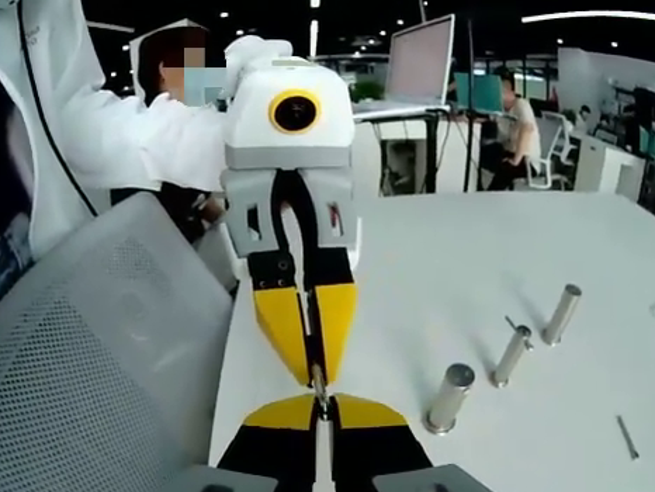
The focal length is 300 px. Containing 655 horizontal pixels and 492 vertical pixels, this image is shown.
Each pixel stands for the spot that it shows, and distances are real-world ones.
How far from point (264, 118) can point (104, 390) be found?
233mm

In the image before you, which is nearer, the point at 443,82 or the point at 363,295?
the point at 363,295

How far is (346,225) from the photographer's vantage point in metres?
0.167

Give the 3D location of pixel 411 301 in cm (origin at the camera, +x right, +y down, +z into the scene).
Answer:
(9.2, 6.0, 31.7)

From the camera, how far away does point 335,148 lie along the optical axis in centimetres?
17.2

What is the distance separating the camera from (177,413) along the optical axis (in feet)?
0.714

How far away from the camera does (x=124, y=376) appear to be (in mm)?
194

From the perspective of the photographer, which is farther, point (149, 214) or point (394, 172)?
point (394, 172)

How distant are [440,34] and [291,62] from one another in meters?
0.658

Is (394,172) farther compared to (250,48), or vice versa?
(394,172)

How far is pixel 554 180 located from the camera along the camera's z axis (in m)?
2.612

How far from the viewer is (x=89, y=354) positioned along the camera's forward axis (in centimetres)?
17.2

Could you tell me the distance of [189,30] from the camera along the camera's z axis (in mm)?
517

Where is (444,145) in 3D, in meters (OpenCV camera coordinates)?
(0.846, -0.726, 1.954)

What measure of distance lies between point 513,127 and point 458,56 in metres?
0.576

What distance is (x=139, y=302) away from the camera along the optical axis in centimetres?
23.7

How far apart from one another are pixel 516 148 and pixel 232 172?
208.0cm

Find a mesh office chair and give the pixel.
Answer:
(82, 385)
